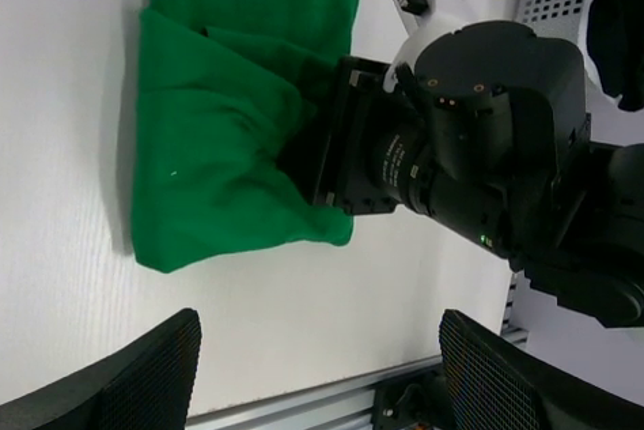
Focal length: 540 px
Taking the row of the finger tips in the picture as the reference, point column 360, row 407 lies below it.
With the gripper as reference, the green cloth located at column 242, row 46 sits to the left.
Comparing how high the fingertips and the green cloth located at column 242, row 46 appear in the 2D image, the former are lower.
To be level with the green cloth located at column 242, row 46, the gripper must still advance 261 mm.
